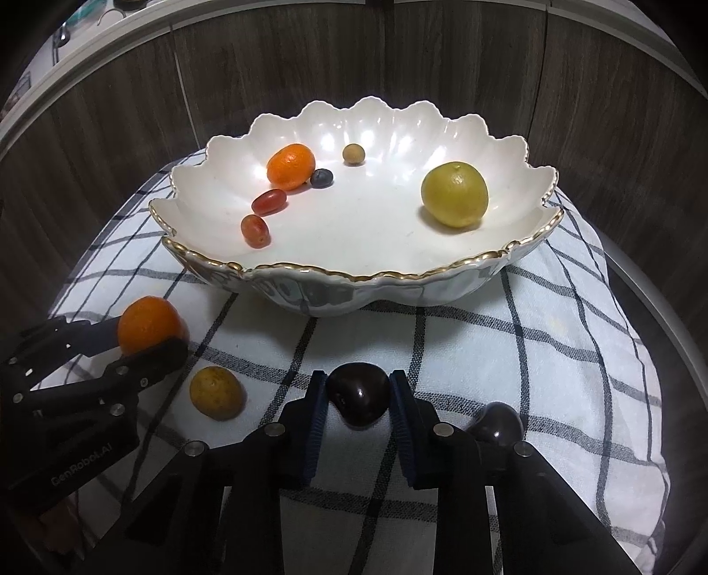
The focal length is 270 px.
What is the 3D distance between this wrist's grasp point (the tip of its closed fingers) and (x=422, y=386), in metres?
0.031

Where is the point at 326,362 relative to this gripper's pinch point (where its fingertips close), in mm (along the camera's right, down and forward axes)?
(-17, -7, 7)

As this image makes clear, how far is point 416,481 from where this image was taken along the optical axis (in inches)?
2.47

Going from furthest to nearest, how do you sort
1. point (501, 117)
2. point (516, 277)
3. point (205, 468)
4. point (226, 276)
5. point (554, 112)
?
point (501, 117) > point (554, 112) > point (516, 277) > point (226, 276) > point (205, 468)

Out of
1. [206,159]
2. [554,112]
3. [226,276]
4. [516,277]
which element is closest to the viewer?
[226,276]

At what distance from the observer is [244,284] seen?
0.101 m

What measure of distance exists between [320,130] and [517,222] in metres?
0.224

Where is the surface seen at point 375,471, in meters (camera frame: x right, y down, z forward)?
(0.008, 0.072, 0.102)

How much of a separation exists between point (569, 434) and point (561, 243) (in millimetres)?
159

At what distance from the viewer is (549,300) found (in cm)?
14.7

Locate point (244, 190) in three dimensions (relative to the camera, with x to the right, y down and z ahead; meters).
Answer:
(-0.104, -0.104, 0.221)

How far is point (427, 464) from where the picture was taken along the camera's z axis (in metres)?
0.065

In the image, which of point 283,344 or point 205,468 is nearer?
point 205,468

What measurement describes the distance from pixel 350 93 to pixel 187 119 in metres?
0.357

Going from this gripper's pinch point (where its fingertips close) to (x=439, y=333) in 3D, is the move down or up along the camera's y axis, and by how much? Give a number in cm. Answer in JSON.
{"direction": "up", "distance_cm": 2.1}

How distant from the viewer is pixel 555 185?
12.3 centimetres

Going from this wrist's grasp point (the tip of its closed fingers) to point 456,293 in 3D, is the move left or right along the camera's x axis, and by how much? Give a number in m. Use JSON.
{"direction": "right", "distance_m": 0.039}

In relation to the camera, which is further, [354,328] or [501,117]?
[501,117]

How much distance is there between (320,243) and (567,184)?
392 mm

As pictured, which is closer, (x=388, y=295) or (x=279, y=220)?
(x=388, y=295)

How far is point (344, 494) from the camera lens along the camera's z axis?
0.095 m

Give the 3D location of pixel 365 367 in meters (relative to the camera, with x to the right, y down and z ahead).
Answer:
(0.003, 0.027, 0.113)

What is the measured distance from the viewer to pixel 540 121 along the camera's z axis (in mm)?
275

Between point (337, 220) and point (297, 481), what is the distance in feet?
0.574

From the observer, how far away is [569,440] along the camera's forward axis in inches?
3.71

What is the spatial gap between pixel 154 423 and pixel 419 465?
0.140m

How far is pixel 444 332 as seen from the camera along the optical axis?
14.3 cm
